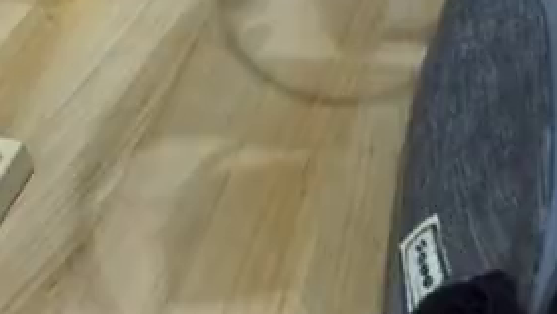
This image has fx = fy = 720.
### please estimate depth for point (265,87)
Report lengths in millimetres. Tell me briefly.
358 mm.

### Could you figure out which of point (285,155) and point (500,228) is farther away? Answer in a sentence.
The more distant is point (285,155).

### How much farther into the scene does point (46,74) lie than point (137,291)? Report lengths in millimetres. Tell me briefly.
89 mm farther.

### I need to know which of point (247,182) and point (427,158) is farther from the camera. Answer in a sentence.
My answer is point (247,182).

